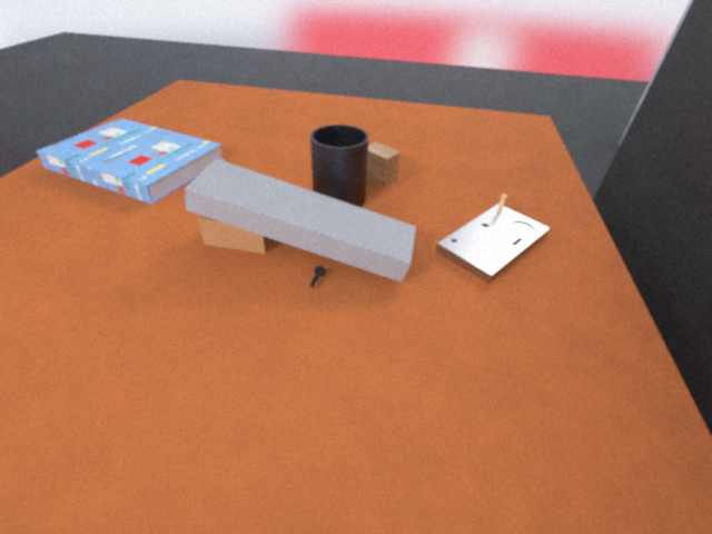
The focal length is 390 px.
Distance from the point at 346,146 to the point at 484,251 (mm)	221
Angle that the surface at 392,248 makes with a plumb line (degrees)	77
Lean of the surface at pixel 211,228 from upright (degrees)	0
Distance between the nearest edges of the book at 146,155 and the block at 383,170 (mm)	210
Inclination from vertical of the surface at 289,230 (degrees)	0
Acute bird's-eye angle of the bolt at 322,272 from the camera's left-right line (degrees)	73
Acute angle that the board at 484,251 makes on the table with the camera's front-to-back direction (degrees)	45
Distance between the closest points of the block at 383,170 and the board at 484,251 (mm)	138
